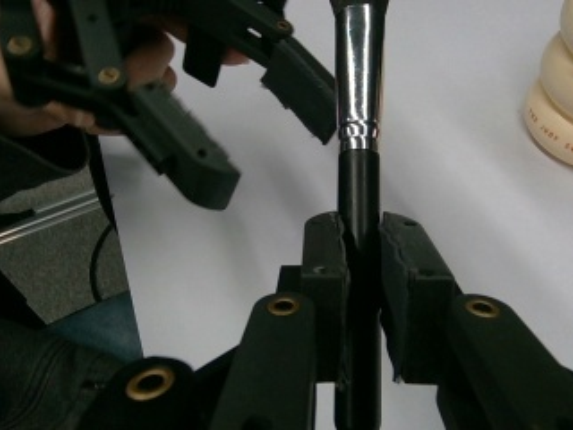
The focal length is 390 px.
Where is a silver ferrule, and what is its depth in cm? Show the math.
Position in the image: (353, 24)
Edges: (337, 77), (382, 77)
Size in pixels = 382 - 337 = 45 px
Real size ≈ 1.1 cm
Depth = focal length × real size / size in pixels = 390 × 1.1 / 45 = 9.5 cm
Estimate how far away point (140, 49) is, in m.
0.172
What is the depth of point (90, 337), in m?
0.331
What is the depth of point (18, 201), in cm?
115.4
